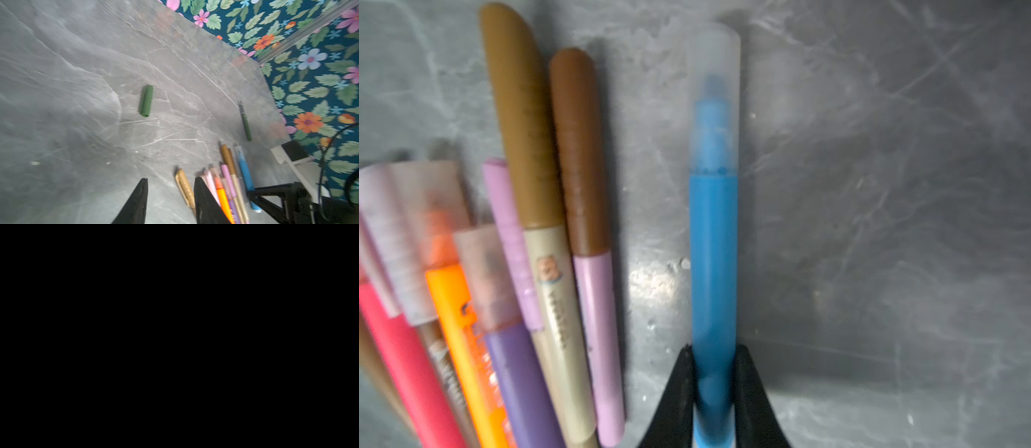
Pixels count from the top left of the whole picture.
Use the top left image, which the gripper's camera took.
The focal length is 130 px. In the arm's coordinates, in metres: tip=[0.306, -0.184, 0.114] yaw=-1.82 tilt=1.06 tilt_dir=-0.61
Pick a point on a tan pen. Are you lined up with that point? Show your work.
Tan pen: pixel (185, 188)
Where the gripper would land if it went straight down: (130, 185)
Error right in the image ~ 0.087 m
Error up in the image ~ -0.004 m
Image right, in the arm's axes = (cos(yaw), sin(yaw)) = (cos(-1.82), sin(-1.82)) = (-0.247, -0.969)
Image up, in the arm's axes = (-sin(yaw), cos(yaw)) = (0.969, -0.247)
Move = error right * image right + error up * image up = 0.087 * (-0.247, -0.969) + (-0.004) * (0.969, -0.247) = (-0.025, -0.083) m
Goal = tip + move = (0.306, -0.184) + (-0.025, -0.083) = (0.281, -0.267) m
Distance to move = sqrt((-0.025)**2 + (-0.083)**2) = 0.087 m
Lined up (within 0.02 m)? 0.087 >= 0.02, so no
